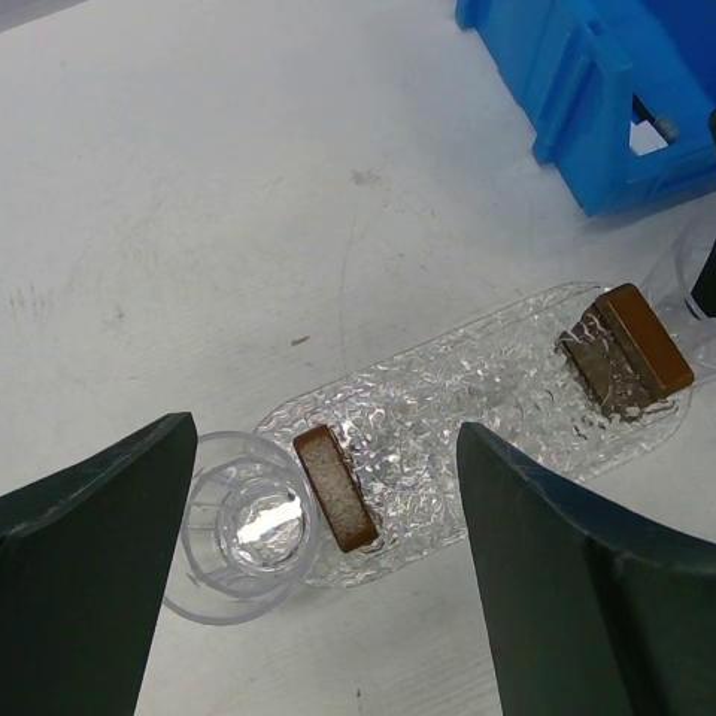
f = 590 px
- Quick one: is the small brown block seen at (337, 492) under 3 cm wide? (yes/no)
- yes
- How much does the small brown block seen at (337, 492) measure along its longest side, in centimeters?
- 5.7 cm
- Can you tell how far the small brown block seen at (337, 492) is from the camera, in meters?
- 0.270 m
